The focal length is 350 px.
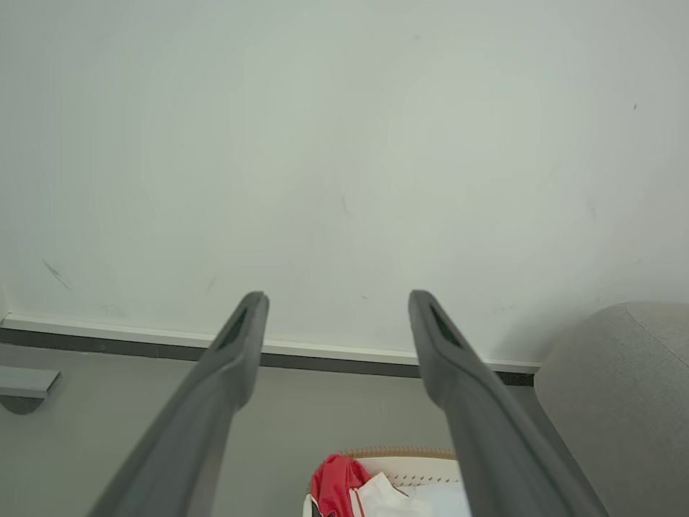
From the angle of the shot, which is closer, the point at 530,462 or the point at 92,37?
the point at 530,462

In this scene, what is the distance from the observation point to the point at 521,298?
27.79 inches

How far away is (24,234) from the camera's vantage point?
535 millimetres

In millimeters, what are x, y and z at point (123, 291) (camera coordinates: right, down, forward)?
(-399, 60, 606)

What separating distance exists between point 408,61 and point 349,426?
609 millimetres

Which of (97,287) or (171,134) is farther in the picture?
(97,287)

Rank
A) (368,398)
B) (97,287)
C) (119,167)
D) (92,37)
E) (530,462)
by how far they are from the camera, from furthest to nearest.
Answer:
(368,398), (97,287), (119,167), (92,37), (530,462)

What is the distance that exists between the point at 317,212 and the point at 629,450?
563 mm

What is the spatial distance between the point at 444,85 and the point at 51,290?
73.4cm

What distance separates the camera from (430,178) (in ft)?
1.849

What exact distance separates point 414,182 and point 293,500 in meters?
0.529

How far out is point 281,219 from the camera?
571 mm

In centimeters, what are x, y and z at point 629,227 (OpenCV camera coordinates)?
(52.1, -5.7, 64.6)

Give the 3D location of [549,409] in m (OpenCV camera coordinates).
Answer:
(0.365, 0.269, 0.616)

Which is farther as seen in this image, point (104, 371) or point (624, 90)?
point (104, 371)

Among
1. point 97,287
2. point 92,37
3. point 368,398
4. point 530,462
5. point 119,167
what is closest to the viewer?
point 530,462

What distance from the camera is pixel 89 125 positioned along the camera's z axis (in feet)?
1.550

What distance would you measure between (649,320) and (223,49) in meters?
0.723

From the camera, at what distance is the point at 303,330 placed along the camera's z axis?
2.278ft

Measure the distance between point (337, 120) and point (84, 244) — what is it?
458 mm

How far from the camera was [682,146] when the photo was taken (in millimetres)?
578

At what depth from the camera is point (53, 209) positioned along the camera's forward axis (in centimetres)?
52.2

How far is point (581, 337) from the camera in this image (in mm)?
594
